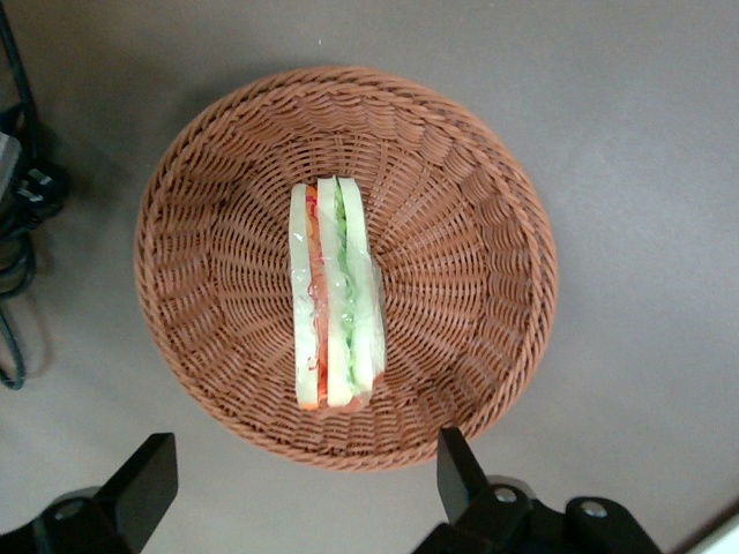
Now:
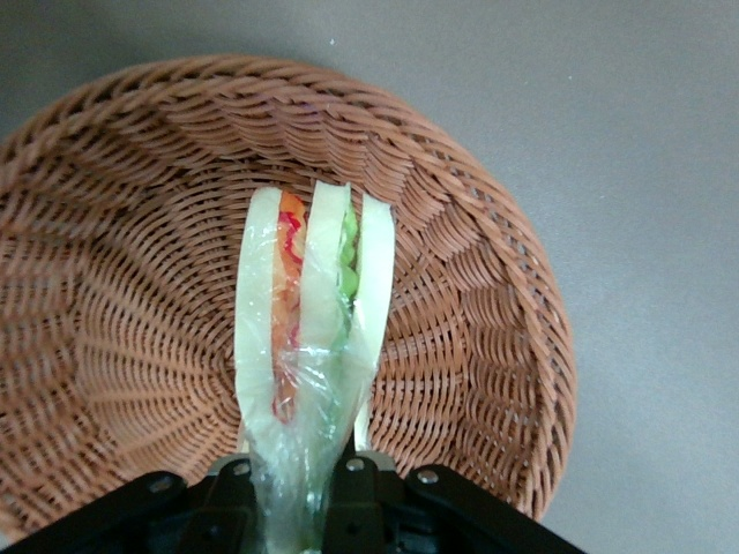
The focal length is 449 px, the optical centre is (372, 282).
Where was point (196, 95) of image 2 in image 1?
[250, 110]
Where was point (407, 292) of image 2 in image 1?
[421, 195]
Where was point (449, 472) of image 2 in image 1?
on the gripper
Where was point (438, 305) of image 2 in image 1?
[445, 198]
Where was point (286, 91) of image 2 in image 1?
[302, 89]
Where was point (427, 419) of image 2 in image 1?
[464, 281]
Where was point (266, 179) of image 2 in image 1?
[306, 150]
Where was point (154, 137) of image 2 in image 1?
[231, 146]
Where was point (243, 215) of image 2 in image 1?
[298, 179]
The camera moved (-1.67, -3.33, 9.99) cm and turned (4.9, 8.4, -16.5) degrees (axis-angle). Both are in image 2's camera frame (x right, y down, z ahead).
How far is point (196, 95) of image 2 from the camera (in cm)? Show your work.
Same point in image 1: (250, 110)
Lens distortion: small
Without the rotation = (250, 110) rotated by (-4.9, -8.4, 16.5) degrees = (232, 109)
Shift in x = 232 - 196 = 36 px
Pixels from centre = 232 - 372 = -140 px
Depth = (focal length * move right - pixels from centre * move ahead) / shift = (449 * (-1.67) - (-140) * 9.99) / 36 = (-749.83 - (-1398.6)) / 36 = 648.77 / 36 = 18.0 cm
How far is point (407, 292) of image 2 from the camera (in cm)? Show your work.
Same point in image 1: (421, 195)
Lens distortion: small
Without the rotation = (421, 195) rotated by (-4.9, -8.4, 16.5) degrees = (372, 242)
Shift in y = 242 - 292 = -50 px
Pixels from centre = 242 - 282 = -40 px
Depth = (focal length * move down - pixels from centre * move ahead) / shift = (449 * (-3.33) - (-40) * 9.99) / (-50) = (-1495.17 - (-399.6)) / (-50) = -1095.57 / (-50) = 21.9 cm
